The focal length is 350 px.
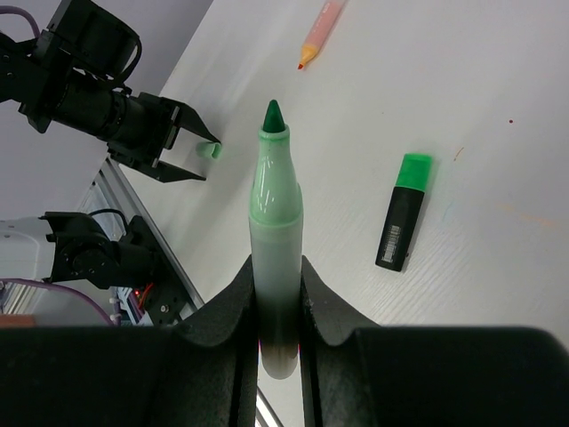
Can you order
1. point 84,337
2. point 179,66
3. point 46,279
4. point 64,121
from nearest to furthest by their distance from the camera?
point 84,337 → point 64,121 → point 46,279 → point 179,66

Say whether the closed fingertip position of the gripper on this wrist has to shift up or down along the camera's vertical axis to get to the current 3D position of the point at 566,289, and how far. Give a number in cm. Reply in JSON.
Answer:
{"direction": "down", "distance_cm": 3.1}

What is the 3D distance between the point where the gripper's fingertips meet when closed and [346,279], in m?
0.201

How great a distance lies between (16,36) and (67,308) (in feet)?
1.539

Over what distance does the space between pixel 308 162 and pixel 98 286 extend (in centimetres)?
30.4

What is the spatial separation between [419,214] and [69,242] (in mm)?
374

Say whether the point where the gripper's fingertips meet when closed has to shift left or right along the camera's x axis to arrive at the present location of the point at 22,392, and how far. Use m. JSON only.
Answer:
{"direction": "left", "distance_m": 0.021}

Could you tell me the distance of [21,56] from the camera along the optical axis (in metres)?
0.293

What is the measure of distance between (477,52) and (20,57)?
39.8 centimetres

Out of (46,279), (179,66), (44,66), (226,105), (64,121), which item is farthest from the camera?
(179,66)

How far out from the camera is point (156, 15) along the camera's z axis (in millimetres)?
614

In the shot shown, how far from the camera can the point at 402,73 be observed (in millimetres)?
349

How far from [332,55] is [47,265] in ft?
1.327

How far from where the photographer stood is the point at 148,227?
55.0cm

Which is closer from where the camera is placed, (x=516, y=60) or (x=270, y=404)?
(x=516, y=60)

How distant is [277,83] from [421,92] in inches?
7.66

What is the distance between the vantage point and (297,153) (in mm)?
408

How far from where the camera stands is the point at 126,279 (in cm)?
46.3

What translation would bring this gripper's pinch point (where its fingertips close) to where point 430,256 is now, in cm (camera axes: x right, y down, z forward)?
(12.7, 1.5, 14.5)

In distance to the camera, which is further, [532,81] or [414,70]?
[414,70]

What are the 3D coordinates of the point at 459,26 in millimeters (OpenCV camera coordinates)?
(167, -178, 325)

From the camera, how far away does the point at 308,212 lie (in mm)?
379

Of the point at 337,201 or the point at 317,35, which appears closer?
the point at 337,201

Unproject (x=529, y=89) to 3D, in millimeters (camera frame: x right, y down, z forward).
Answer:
(199, -101, 278)

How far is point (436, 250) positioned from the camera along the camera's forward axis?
0.293 metres

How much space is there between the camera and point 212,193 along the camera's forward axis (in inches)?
18.97

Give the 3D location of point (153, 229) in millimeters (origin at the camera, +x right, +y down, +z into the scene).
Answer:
(-204, 23, 546)
